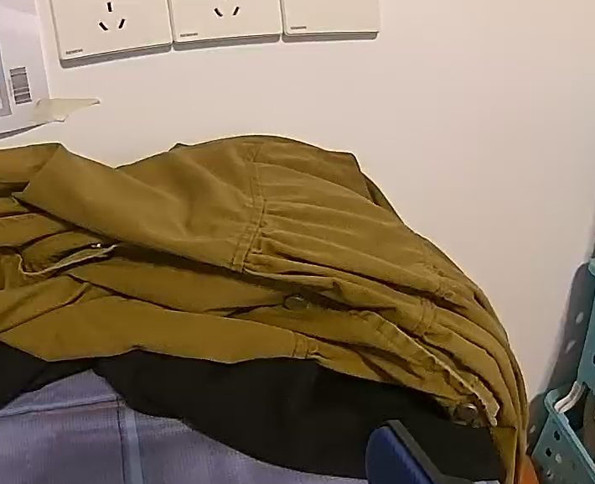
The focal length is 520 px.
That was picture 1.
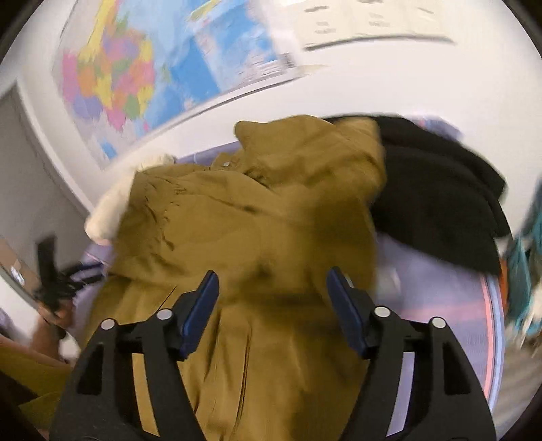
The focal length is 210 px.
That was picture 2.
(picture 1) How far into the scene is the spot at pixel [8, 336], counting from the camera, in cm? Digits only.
27.3

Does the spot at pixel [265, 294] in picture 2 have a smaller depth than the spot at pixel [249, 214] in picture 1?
Yes.

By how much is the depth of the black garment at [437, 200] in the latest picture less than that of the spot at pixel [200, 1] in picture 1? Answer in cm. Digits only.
19.2

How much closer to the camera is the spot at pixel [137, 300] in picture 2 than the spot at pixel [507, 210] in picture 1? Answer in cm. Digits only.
29.1

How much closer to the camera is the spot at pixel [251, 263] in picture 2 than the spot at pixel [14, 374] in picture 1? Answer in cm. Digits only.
6.2

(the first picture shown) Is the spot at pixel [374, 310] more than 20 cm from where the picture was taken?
Yes.

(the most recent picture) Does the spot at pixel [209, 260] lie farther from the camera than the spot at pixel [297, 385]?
Yes.

